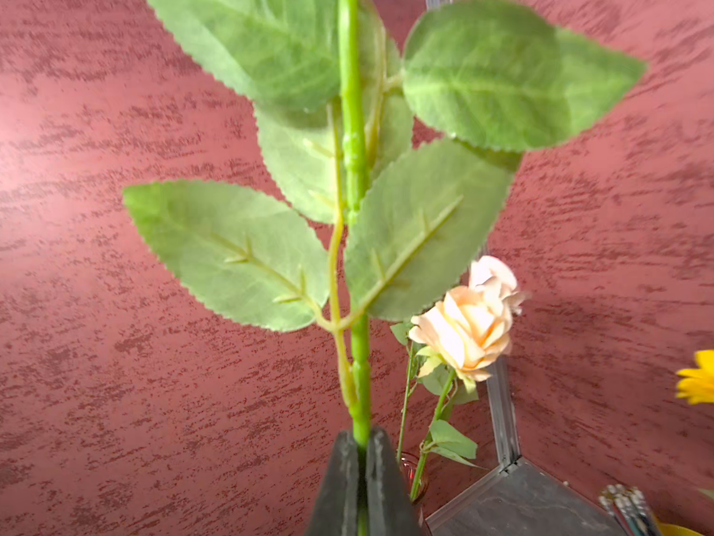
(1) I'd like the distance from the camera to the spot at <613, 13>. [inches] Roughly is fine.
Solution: 15 in
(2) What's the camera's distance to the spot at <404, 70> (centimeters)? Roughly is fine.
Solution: 8 cm
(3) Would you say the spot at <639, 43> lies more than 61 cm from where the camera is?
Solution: No
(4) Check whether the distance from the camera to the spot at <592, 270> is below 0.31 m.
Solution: No
